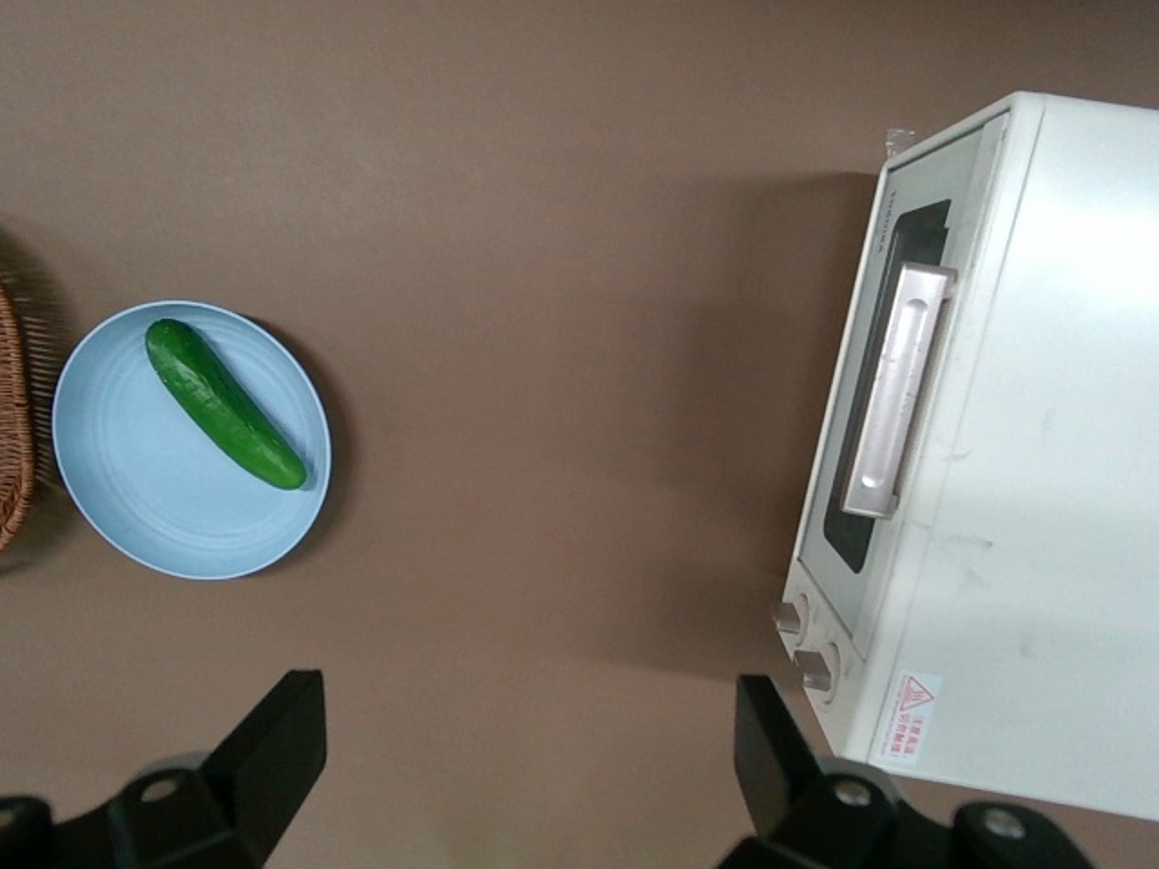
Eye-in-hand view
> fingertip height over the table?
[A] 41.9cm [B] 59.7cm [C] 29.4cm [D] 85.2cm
A
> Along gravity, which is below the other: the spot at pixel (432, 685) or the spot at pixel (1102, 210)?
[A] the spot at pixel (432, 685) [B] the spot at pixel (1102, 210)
A
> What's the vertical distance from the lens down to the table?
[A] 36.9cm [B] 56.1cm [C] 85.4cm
B
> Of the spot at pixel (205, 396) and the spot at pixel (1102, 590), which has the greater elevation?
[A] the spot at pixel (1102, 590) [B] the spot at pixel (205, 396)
A
